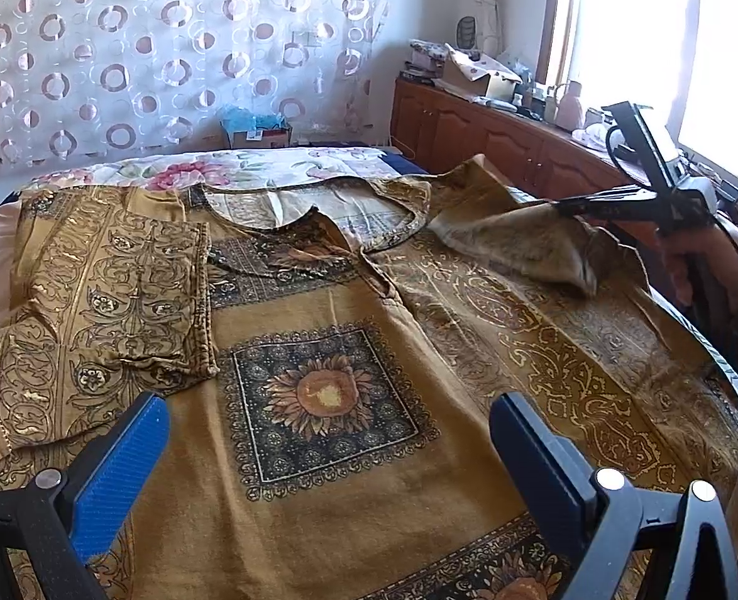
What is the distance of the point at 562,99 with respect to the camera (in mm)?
1278

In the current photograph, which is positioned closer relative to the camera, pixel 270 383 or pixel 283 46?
pixel 270 383

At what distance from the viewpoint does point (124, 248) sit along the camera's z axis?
23.4 centimetres

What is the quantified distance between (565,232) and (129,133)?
1798 mm

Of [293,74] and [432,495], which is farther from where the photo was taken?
[293,74]

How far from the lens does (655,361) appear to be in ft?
0.773

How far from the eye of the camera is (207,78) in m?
1.450

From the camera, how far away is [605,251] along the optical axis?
0.324 m

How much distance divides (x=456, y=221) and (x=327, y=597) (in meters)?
0.321

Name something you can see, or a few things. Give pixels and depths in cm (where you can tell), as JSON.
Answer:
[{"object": "circle-patterned curtain", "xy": [181, 25], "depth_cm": 123.1}, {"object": "bed", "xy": [351, 157], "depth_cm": 128.9}, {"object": "bright window", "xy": [715, 25]}, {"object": "wooden cabinet", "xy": [496, 139], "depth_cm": 142.7}]

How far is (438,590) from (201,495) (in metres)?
0.101

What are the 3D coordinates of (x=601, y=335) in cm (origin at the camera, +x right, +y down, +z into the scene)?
(17.7, 2.7, 25.7)

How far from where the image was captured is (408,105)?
72.30 inches

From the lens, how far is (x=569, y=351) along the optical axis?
23.3 centimetres

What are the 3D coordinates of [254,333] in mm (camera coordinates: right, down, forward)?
(-64, 19, 213)

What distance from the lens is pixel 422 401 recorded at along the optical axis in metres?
0.188

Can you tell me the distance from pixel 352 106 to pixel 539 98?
3.070 ft

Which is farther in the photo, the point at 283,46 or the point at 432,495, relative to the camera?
the point at 283,46
